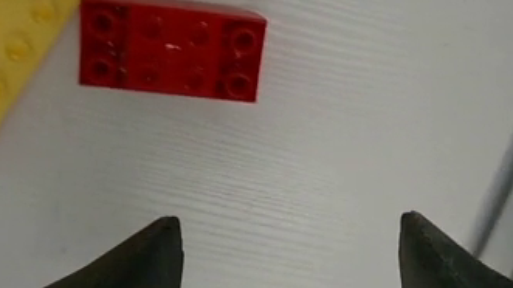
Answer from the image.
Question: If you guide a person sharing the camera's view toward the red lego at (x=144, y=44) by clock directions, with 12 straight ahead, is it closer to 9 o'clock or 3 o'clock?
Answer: 9 o'clock

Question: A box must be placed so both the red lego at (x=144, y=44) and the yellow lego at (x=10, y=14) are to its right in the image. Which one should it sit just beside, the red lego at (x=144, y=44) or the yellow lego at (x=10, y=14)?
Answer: the yellow lego

